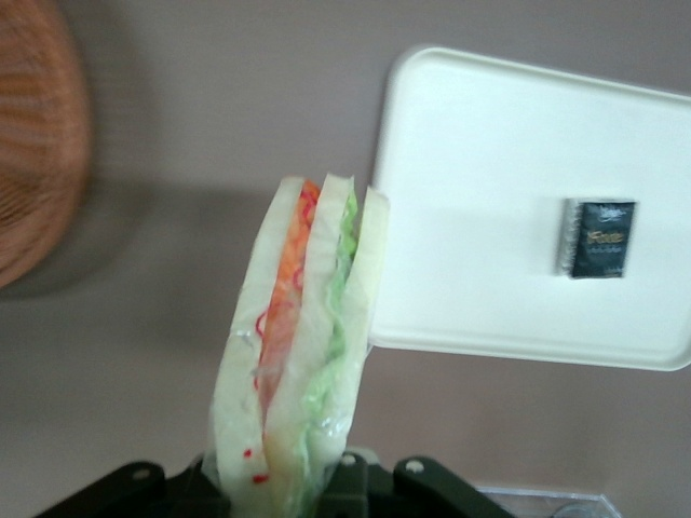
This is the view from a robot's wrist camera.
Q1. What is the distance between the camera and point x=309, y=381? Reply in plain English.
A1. 110 millimetres.

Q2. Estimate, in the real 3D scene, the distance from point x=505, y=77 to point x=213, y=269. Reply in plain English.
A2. Estimated: 304 millimetres.

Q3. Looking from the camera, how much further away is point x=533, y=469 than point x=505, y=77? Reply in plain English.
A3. 120 millimetres, approximately.

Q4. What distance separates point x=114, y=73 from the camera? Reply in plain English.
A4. Roughly 326 millimetres.

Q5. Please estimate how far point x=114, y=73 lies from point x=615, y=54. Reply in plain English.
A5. Just about 416 millimetres.

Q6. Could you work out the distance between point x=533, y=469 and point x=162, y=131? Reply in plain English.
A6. Somewhere around 518 millimetres.

